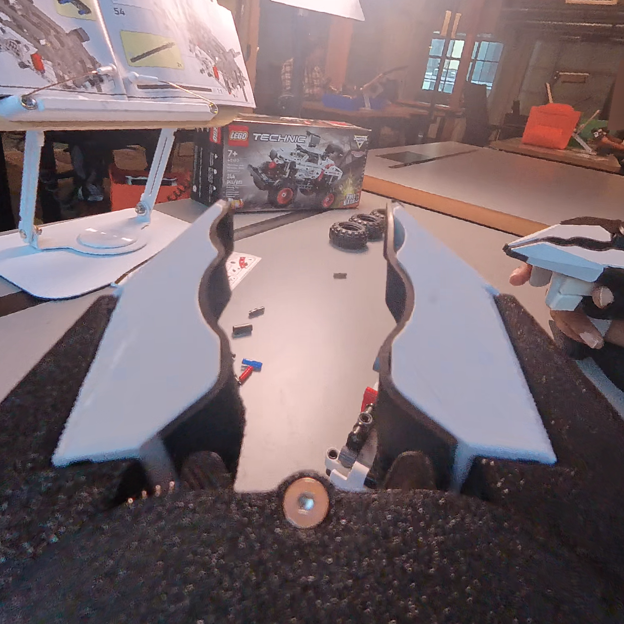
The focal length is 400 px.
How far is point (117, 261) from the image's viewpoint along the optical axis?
42.8 cm

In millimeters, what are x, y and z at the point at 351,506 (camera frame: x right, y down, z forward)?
(5, 24, 57)

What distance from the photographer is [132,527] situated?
0.055 m

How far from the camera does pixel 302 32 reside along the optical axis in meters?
0.691

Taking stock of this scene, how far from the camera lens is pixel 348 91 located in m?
3.330

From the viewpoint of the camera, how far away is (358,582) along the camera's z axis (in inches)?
2.00

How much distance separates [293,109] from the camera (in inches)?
30.21

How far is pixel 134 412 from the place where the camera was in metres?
0.072

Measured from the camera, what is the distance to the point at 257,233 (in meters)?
0.558

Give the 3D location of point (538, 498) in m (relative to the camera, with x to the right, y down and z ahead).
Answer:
(0.032, 0.025, 0.061)

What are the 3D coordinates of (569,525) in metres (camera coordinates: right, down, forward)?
(0.035, 0.027, 0.059)

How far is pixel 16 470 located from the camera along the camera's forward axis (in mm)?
64
